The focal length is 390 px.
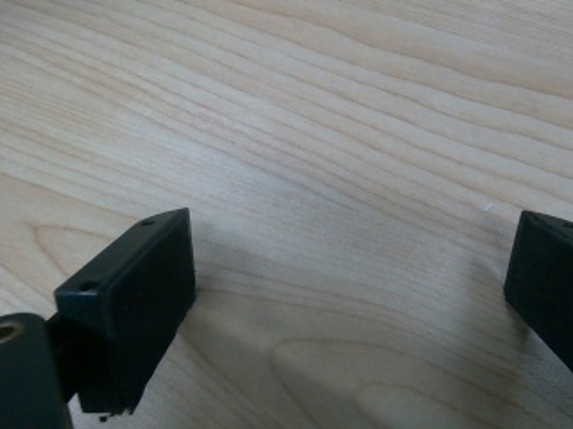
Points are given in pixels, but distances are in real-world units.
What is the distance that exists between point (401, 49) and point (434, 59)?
1.2cm

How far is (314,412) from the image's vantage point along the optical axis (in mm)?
89

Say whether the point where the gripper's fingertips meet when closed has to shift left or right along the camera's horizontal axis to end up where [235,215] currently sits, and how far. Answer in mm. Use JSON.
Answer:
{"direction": "left", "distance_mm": 31}

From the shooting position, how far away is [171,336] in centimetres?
8.3

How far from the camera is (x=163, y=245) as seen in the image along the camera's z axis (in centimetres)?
7.8

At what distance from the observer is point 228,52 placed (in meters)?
0.145

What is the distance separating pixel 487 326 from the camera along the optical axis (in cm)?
9.5

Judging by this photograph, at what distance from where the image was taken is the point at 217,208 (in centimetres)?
11.5

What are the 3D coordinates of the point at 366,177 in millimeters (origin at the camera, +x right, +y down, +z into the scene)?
(24, -11, 116)

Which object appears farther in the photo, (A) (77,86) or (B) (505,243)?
(A) (77,86)

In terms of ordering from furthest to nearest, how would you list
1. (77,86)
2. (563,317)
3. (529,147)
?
(77,86)
(529,147)
(563,317)

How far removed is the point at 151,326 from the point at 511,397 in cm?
8.2

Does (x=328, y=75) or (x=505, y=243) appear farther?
(x=328, y=75)

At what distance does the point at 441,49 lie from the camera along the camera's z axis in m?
0.140

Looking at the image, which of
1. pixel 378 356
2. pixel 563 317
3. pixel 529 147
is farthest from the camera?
pixel 529 147

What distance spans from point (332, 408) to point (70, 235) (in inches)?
3.37

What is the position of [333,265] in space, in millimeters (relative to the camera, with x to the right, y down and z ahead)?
(13, 14, 105)

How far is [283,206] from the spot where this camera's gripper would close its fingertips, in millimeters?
19

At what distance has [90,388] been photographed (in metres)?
0.066

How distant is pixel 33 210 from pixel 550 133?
162 millimetres

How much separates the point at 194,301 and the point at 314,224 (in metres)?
0.038

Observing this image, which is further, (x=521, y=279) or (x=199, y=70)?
(x=199, y=70)

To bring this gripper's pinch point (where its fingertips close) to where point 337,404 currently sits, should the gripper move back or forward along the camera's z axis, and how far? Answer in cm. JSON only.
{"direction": "back", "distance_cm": 2.2}

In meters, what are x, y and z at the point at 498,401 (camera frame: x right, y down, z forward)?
(0.050, 0.044, 0.087)

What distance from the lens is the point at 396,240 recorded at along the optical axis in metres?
0.107

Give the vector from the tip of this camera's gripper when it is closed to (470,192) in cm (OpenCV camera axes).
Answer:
(3.9, -1.3, 0.1)

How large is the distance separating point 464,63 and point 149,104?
112 mm
